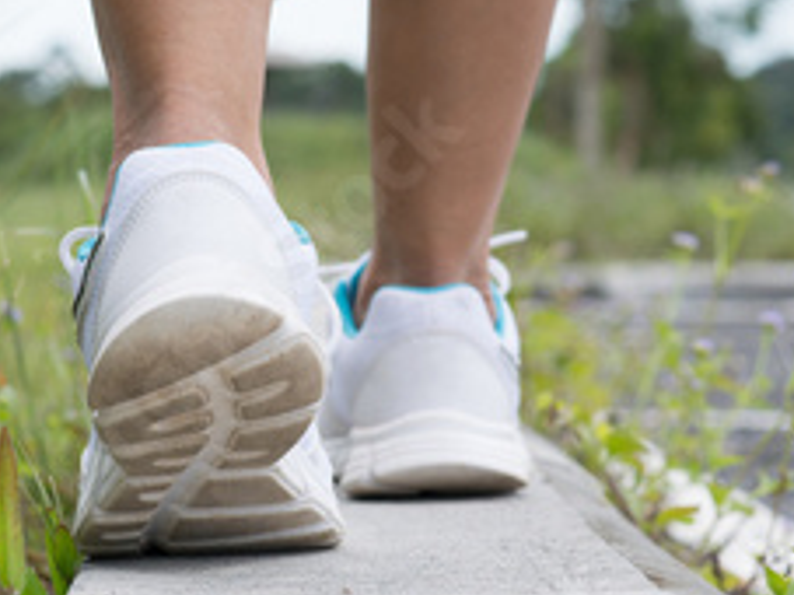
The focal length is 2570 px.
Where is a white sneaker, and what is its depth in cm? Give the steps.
Pixel: (201, 362)
Edge pixels: (187, 145), (215, 551)
Size in pixels = sqrt((215 - 187)**2 + (551 - 145)**2) = 407 px
Physical size ~ 15.6 cm
Distance = focal length * physical size / size in pixels = 2570 * 15.6 / 407 = 98.5 cm
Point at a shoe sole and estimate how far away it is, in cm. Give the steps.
Pixel: (204, 432)
Edge pixels: (183, 551), (229, 295)
Size in pixels = sqrt((229 - 183)**2 + (551 - 295)**2) = 260 px
Physical size ~ 9.9 cm
Distance = focal length * physical size / size in pixels = 2570 * 9.9 / 260 = 97.9 cm
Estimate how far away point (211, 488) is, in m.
1.017
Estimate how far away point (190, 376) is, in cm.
96.2
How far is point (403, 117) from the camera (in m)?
1.206
